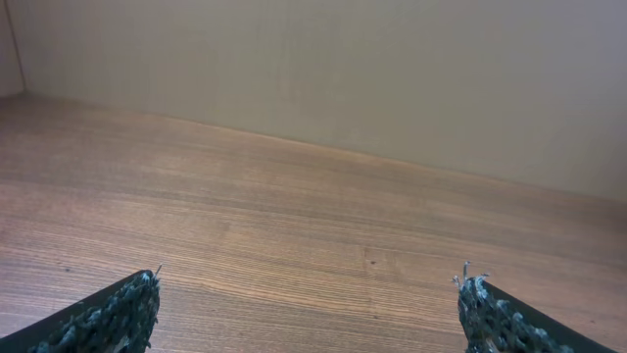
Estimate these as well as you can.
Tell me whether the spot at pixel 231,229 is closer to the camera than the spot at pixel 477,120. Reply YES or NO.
YES
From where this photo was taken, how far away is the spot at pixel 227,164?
Roughly 497 mm.
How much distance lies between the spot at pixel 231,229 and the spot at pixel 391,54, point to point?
Straight line: 404 mm.
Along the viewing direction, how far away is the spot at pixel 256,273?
Roughly 320 mm from the viewpoint.
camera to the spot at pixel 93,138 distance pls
Approximately 489 mm.
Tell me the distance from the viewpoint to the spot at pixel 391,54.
The depth is 554 mm.
